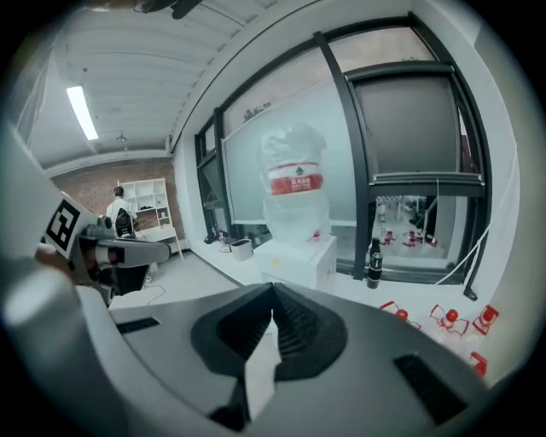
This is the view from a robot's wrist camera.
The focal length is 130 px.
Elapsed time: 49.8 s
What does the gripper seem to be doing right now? Holding a thin white object
Estimate the distance from the camera to the surface at 356,126. Report lengths in metres. Digits only. 0.63
In this picture, how far from the camera is the bottle near 293,148, in metres? Digits only. 0.39
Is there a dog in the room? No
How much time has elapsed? 49.8 s
How far does the bottle near 293,148 sit from the spot near 294,182, in metres? Digits only. 0.11
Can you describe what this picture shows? A fisheye view over a grey gripper shows a bright room with dark-framed windows, a large clear plastic container on a white stand, red-topped containers on the right, and a person near white shelves in the back.
